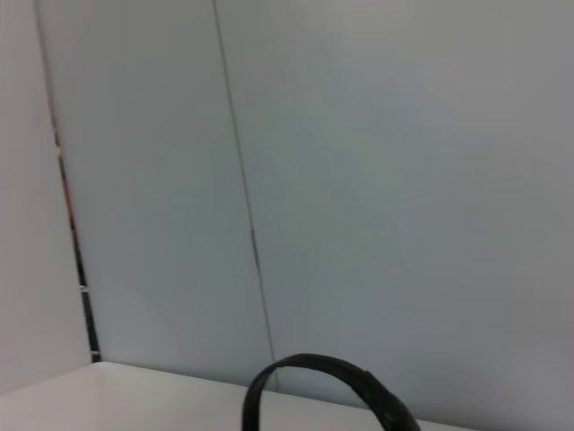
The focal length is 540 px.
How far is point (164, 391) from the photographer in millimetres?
727

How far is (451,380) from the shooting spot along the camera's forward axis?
534 mm

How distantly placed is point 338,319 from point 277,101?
0.833 feet

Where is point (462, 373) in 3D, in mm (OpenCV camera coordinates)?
(163, 151, 526)

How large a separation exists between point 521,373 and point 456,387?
66 millimetres

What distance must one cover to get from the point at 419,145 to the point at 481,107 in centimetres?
6.6

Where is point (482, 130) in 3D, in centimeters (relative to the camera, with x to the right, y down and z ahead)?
(16.6, -7.5, 47.8)

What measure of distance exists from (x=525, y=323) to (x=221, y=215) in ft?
1.237

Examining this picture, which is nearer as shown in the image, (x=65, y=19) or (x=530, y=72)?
(x=530, y=72)

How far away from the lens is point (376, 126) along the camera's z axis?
54.2 cm

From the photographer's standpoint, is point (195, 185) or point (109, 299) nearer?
point (195, 185)

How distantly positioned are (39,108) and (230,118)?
38.3cm

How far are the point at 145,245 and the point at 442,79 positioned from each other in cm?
49.6

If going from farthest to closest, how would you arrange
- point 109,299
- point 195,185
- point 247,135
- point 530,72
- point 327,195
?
1. point 109,299
2. point 195,185
3. point 247,135
4. point 327,195
5. point 530,72

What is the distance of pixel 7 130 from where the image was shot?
2.710ft

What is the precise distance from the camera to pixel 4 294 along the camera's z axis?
0.817m

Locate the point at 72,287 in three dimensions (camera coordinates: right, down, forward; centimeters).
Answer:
(-36.2, 11.6, 89.7)

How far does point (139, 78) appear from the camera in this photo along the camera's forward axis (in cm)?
75.0

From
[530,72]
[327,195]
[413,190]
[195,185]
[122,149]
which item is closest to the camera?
[530,72]

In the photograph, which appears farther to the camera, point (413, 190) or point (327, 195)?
point (327, 195)

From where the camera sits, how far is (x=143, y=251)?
80.9 centimetres

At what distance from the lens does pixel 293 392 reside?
2.183 feet

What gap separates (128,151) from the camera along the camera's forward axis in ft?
2.588
